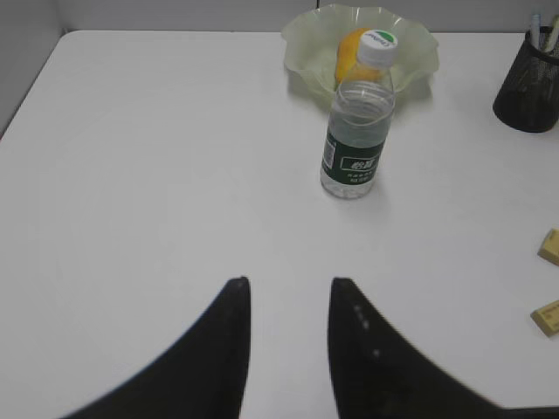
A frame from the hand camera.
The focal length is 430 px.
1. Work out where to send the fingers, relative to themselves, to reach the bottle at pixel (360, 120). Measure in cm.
6.6 cm right, 0.0 cm up and 27.9 cm forward from the fingertips.
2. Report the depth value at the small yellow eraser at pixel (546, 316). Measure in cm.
It's about 36.3 cm away.
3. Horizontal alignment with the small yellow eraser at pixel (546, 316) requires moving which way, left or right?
Right.
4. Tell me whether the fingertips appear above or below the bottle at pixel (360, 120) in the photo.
The fingertips appear below the bottle at pixel (360, 120) in the photo.
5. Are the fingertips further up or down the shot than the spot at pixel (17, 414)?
In the shot, the fingertips appear further up.
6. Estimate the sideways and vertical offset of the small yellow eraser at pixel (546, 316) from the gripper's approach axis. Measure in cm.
The alignment correction needed for the small yellow eraser at pixel (546, 316) in the gripper's frame is 21.9 cm right and 15.1 cm down.
